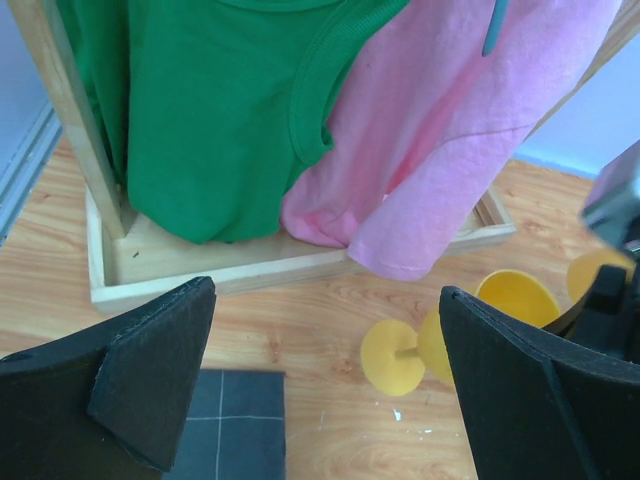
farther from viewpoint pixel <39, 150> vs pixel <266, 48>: Pixel <39, 150>
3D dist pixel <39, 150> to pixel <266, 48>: 45.3 centimetres
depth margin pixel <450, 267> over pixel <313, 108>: 32.4 centimetres
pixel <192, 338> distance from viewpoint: 12.9 centimetres
